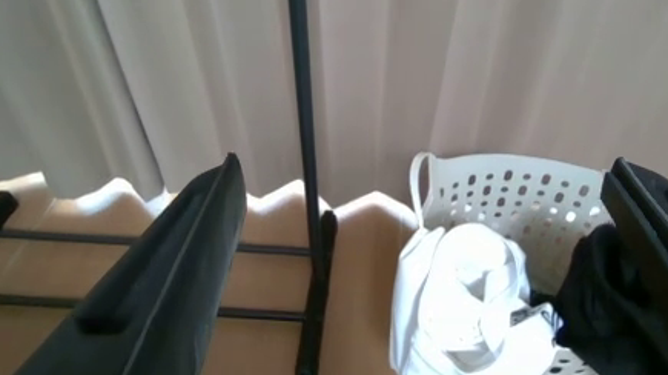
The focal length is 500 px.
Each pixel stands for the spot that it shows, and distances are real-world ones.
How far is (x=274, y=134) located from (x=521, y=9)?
0.57 metres

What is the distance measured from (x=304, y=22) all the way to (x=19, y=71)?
0.68m

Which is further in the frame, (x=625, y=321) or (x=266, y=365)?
(x=266, y=365)

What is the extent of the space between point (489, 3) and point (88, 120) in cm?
87.2

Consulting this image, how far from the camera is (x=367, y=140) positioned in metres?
1.09

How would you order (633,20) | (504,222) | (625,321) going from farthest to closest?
(504,222) > (633,20) > (625,321)

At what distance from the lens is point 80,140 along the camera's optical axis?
116.4 centimetres

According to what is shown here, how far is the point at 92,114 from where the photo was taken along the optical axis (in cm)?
112.8

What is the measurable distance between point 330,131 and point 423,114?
19.3cm

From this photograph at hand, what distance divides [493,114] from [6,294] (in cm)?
105.9

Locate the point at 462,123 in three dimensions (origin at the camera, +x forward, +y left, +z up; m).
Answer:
(1.026, -0.273, 0.134)

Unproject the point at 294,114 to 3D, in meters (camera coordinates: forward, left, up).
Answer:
(1.095, 0.082, 0.157)

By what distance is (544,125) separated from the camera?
0.98m

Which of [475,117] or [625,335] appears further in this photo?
[475,117]

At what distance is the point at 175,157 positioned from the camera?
3.809ft

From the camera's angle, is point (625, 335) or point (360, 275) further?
point (360, 275)

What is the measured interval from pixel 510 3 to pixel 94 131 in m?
0.92

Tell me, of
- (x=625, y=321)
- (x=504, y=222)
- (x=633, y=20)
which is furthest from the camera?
(x=504, y=222)

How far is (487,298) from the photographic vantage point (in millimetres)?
633

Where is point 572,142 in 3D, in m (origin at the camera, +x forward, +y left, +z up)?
(1.009, -0.507, 0.097)

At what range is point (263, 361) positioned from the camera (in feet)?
3.12

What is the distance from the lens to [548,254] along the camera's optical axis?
972 millimetres

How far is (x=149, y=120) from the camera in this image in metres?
1.07
